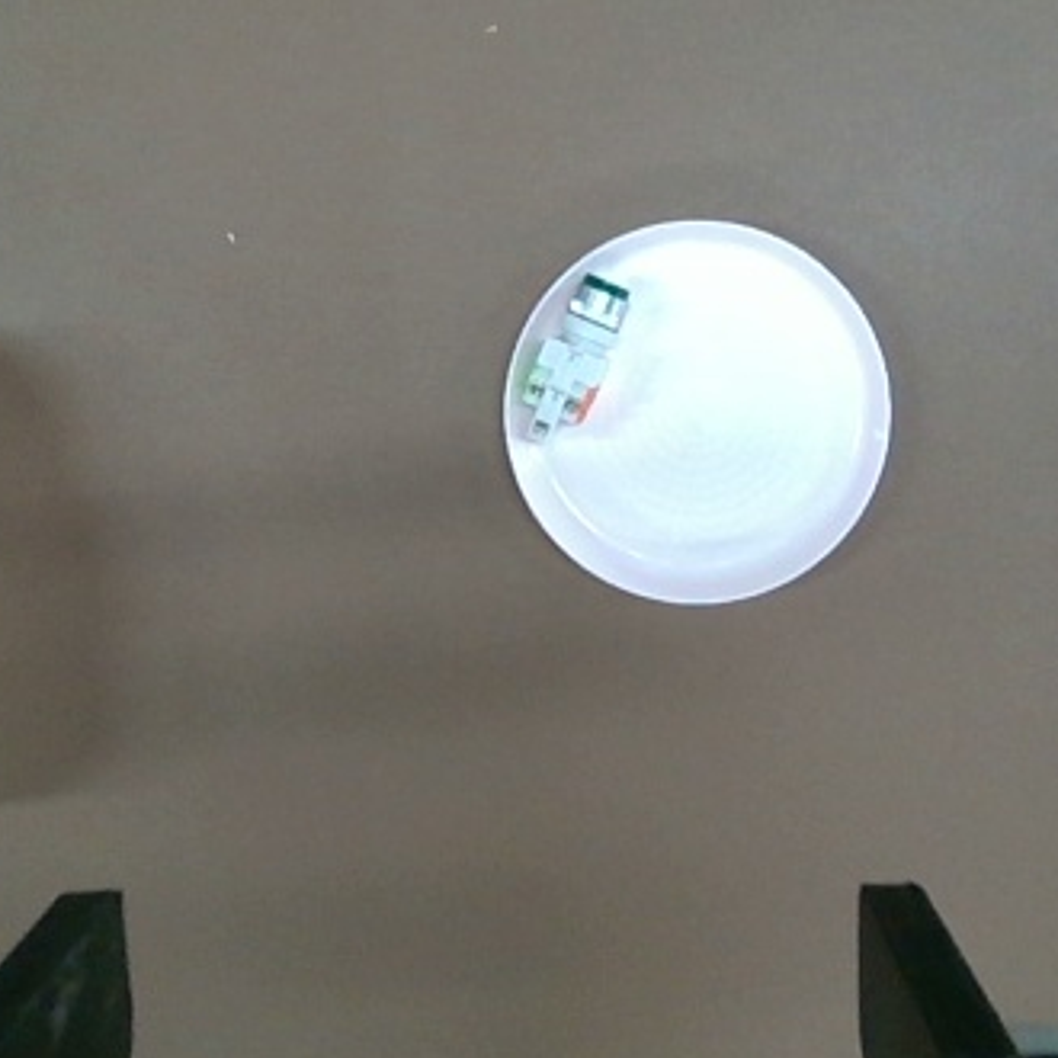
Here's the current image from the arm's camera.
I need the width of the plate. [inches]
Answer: 7.3 in
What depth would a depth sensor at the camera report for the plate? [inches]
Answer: 24.0 in
